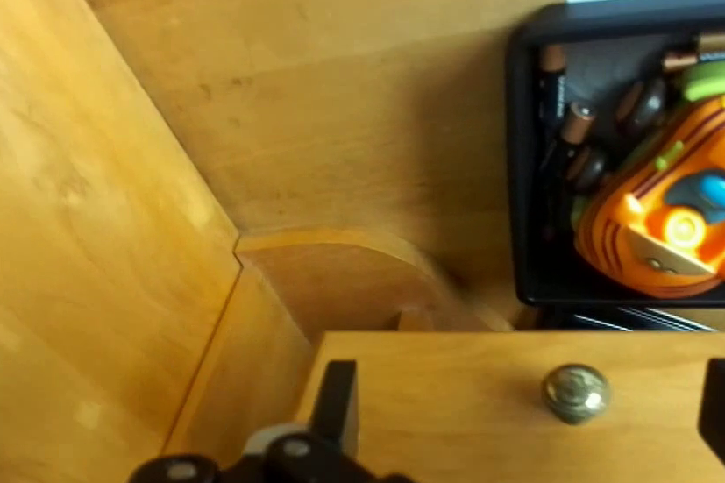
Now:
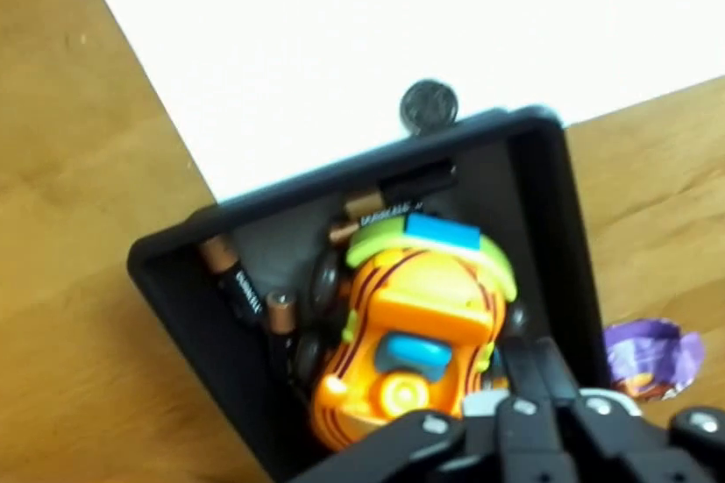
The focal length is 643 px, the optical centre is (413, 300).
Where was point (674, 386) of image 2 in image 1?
out of view
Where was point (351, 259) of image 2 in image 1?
[691, 93]
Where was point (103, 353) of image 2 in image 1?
[389, 118]
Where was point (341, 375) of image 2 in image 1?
[639, 196]
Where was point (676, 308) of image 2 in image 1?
out of view
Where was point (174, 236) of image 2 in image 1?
[562, 29]
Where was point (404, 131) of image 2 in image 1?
out of view
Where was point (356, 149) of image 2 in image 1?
out of view
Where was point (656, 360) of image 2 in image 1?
out of view
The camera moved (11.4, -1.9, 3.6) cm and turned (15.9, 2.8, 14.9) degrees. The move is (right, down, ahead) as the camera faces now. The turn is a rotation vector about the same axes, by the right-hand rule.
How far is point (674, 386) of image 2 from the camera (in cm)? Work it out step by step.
In image 1: out of view, so can't triangulate
Depth ~ 33.0 cm
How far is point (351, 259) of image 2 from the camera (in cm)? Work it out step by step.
In image 1: (691, 93)
Lens distortion: small
With the camera's turn undone = (691, 93) rotated by (-15.9, -2.8, -14.9) degrees = (604, 224)
Parallax in x = 604 - 351 = 253 px
Pixels from centre = 604 - 413 = 191 px
Depth = (focal length * move right - pixels from centre * move ahead) / parallax = (643 * 11.4 - 191 * 3.6) / 253 = (7330.2 - 687.6) / 253 = 6642.6 / 253 = 26.3 cm
